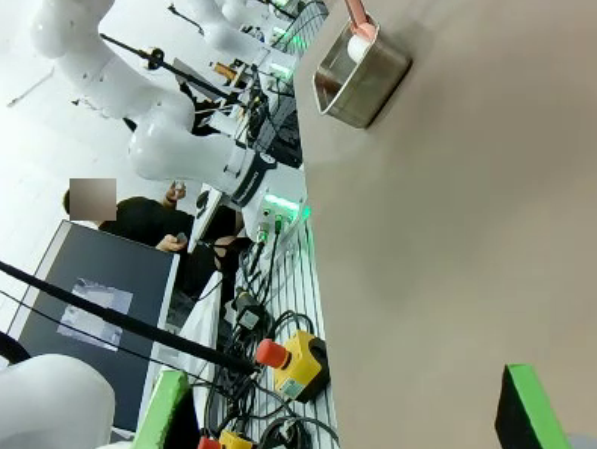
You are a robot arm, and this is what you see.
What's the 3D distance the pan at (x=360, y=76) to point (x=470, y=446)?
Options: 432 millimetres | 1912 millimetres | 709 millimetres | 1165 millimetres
432 millimetres
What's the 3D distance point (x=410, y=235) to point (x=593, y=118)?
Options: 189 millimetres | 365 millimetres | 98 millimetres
189 millimetres
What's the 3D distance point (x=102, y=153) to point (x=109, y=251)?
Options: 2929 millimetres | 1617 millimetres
2929 millimetres
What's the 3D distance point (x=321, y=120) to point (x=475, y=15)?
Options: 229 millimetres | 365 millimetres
365 millimetres
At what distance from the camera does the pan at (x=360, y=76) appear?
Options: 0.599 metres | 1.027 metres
0.599 metres
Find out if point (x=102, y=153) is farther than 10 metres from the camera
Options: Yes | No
No
